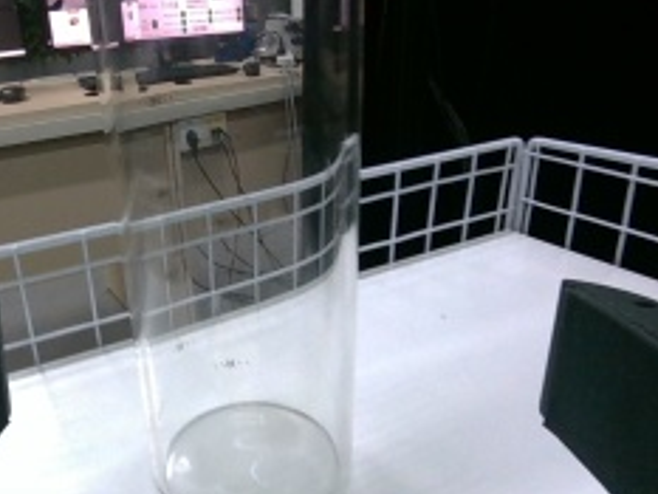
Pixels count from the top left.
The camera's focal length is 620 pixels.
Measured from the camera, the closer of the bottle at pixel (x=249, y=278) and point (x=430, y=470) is the bottle at pixel (x=249, y=278).
